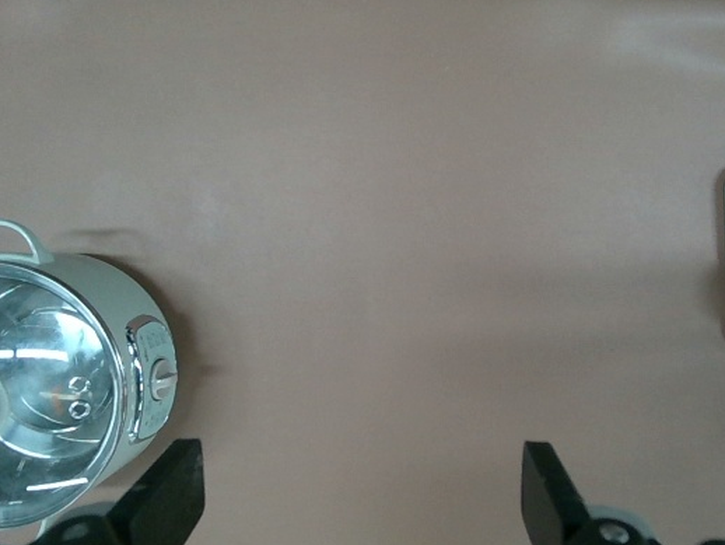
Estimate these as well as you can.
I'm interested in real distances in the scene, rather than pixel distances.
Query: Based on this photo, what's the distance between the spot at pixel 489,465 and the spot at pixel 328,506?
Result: 0.192 m.
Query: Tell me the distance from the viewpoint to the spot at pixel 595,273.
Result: 0.607 m.
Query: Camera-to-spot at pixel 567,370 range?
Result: 0.613 m.
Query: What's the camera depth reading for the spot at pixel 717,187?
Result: 0.596 m.
